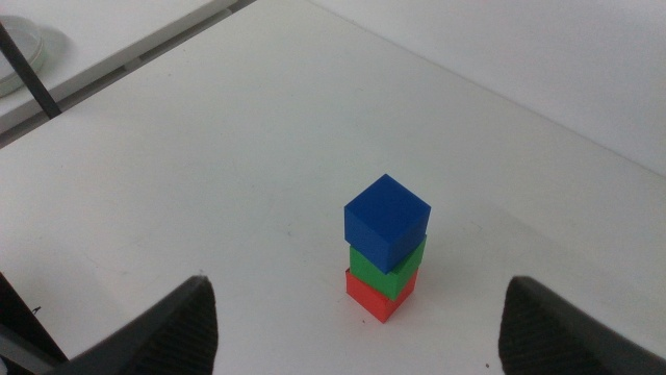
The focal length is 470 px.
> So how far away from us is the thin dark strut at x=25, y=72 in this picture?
around 0.59 m
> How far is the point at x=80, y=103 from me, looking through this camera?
around 0.67 m
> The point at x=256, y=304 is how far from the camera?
around 0.48 m
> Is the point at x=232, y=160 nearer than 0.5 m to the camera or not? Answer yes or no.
no
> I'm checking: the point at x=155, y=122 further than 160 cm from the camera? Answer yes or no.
no
